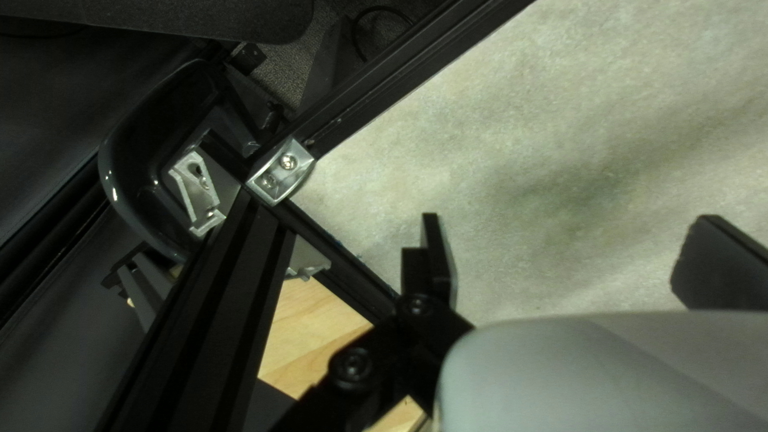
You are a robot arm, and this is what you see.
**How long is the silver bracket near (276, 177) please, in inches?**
It comes to about 1.3 inches.

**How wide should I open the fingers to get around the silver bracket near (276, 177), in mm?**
It measures about 23 millimeters.

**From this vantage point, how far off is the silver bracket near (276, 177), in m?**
The camera is 0.225 meters from the silver bracket near (276, 177).

